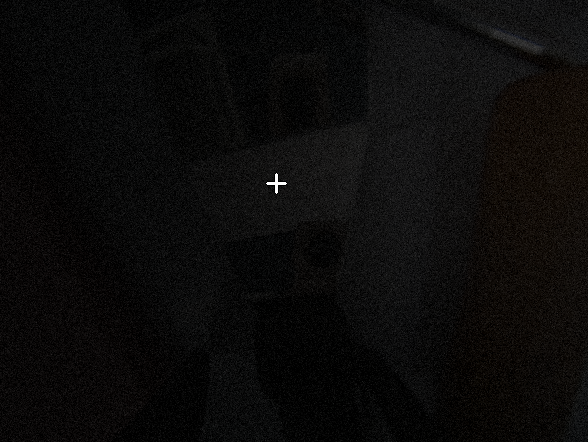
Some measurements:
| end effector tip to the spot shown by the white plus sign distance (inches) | 2.6 |
